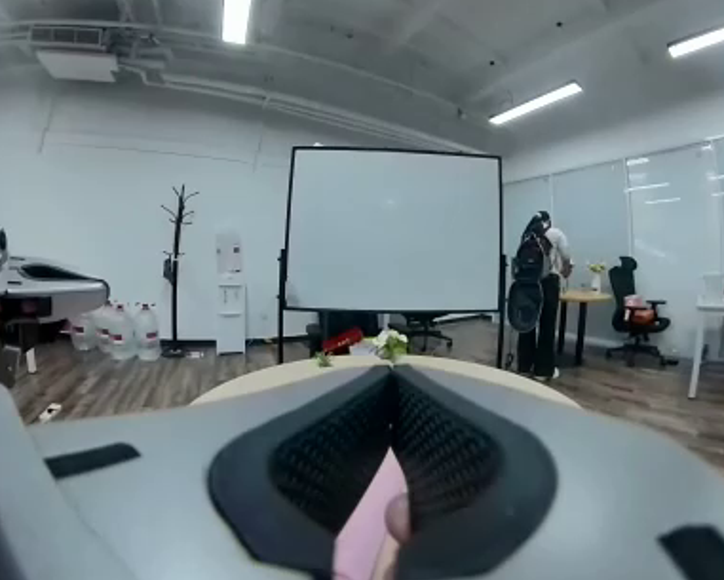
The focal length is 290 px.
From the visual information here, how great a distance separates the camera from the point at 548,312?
7.282 feet

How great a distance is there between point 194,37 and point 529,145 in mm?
4678

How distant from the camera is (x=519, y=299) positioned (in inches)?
87.10

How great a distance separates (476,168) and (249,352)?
286.1 cm

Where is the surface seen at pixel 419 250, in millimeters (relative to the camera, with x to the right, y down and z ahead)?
(299, -205, 1476)

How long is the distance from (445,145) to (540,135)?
61.91 inches

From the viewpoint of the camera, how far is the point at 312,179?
4.738 ft

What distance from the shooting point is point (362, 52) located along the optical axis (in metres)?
2.865

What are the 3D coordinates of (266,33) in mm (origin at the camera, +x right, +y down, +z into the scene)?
(-1192, -2835, 2402)

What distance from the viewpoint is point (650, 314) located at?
2153 millimetres

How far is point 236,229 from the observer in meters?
3.068

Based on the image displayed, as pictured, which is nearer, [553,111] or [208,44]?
[208,44]

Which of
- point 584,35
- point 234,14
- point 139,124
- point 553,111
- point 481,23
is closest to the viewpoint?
point 234,14

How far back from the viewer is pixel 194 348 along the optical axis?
2963 mm

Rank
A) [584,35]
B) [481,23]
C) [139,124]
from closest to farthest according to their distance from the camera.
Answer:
[584,35] → [481,23] → [139,124]

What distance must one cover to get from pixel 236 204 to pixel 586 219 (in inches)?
171.07

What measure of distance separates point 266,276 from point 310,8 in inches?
120.27

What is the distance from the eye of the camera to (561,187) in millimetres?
3228

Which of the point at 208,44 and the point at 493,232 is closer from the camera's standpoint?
the point at 493,232

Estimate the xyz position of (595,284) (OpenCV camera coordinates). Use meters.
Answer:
(2.467, 0.048, 2.508)

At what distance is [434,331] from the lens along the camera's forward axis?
3.633 metres

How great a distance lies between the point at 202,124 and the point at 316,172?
95.81 inches

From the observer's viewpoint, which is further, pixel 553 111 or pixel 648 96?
pixel 553 111
